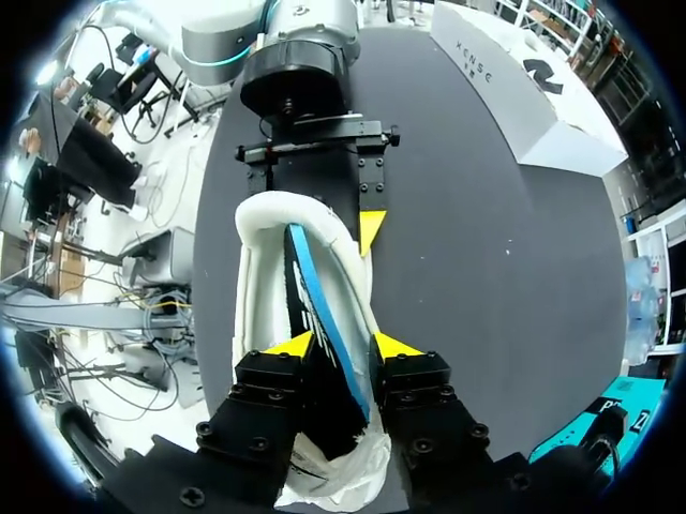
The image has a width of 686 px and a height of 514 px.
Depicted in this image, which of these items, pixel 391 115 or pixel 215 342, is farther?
pixel 391 115

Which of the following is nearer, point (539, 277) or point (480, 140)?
point (539, 277)

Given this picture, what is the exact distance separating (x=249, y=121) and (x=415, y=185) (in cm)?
23.9

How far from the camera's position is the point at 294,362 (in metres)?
0.082

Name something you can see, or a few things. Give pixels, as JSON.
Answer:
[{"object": "insole", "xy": [311, 288]}]

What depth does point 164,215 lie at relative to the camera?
113.9 centimetres

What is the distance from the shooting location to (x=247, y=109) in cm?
26.6

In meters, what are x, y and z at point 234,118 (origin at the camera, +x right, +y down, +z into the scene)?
(-0.164, -0.199, 0.264)

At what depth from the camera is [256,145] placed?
7.14 inches

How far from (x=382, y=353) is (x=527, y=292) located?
203 millimetres

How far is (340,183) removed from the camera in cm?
22.3

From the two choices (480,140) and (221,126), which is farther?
(221,126)

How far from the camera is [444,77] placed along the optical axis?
255 mm

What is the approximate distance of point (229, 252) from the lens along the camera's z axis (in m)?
0.219

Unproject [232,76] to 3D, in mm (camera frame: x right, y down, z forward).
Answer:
(-164, -256, 225)

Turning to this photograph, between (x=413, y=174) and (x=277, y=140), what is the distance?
0.456 ft

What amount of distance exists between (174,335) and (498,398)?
3.938ft

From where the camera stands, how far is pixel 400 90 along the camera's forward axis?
0.250m
